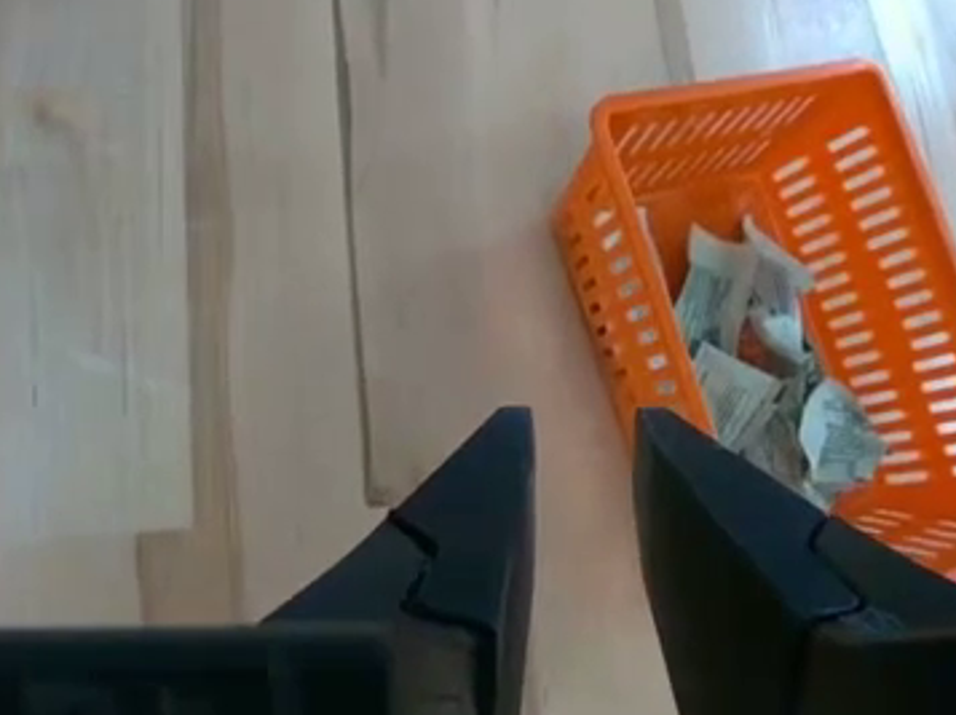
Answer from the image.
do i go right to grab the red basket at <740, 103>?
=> yes
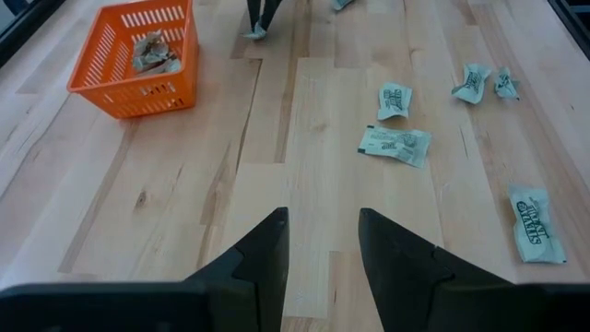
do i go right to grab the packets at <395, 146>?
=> yes
